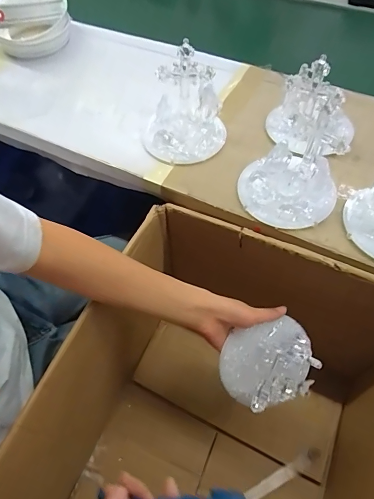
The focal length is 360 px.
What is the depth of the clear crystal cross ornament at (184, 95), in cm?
54.0
